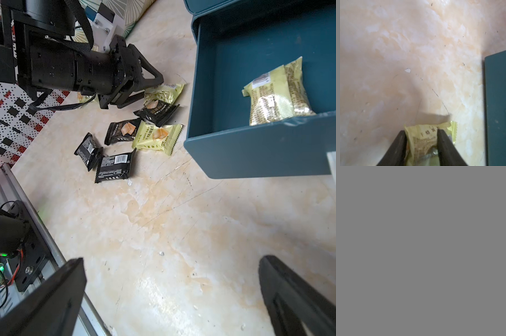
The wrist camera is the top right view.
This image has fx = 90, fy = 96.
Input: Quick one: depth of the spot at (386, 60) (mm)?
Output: Looks like 106 millimeters.
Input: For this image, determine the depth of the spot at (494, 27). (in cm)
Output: Roughly 21.2 centimeters from the viewpoint.
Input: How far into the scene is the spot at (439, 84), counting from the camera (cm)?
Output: Roughly 13.6 centimeters from the viewpoint.
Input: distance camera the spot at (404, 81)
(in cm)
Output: Somewhere near 11.3 centimeters.
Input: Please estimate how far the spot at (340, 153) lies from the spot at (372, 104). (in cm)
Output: That's roughly 4.6 centimeters.
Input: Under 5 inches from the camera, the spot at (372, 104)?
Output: yep
